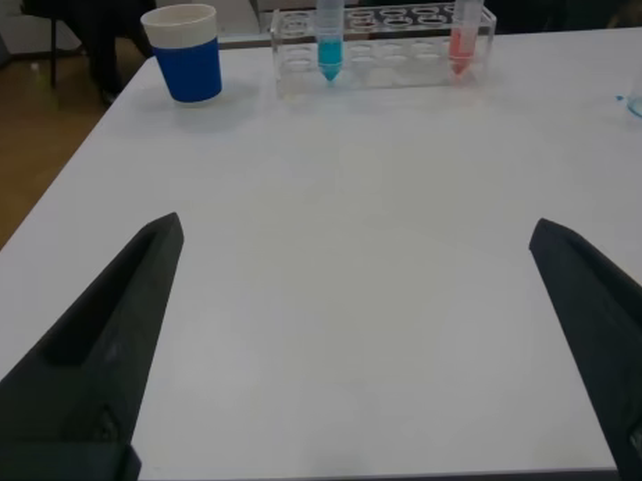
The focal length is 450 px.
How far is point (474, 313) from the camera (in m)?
0.276
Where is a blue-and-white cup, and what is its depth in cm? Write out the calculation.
Position in the image: (178, 25)
Opposite edges: (156, 56), (217, 51)
Span in the image = √((217 - 156)² + (56 - 51)²) = 61 px
Physical span ≈ 6.3 cm
Distance = focal length × physical span / span in the image = 450 × 6.3 / 61 = 46.5 cm
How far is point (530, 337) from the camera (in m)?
0.261
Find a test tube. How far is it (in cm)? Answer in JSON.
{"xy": [327, 34], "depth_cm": 47.8}
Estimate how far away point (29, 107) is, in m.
2.247
